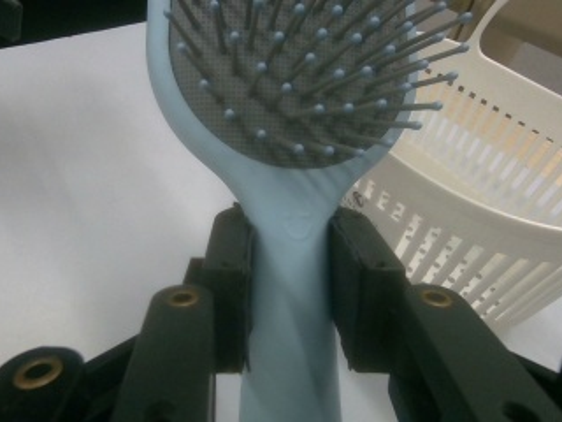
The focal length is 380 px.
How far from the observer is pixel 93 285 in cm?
20.9

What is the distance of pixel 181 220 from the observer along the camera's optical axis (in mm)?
248

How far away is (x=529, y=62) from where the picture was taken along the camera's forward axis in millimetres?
1860

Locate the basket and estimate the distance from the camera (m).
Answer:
(497, 185), 0.238 m

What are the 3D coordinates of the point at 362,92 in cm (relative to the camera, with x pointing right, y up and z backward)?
(1.9, 2.8, -9.0)

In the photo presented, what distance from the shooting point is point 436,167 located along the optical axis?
0.272 meters

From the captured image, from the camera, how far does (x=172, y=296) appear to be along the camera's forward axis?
68mm

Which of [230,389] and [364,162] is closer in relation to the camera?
[364,162]

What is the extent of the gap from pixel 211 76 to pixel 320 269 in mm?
51

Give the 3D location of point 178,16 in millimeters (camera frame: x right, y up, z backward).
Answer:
(-23, 43, -82)

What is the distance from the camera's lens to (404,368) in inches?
2.78

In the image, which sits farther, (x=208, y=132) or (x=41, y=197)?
(x=41, y=197)

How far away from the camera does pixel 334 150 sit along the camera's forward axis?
9.0cm

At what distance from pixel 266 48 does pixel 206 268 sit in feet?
0.165

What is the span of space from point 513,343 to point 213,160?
0.211 metres

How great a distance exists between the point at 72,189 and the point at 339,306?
0.771 feet

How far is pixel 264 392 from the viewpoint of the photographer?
8.3cm

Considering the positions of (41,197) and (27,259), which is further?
(41,197)
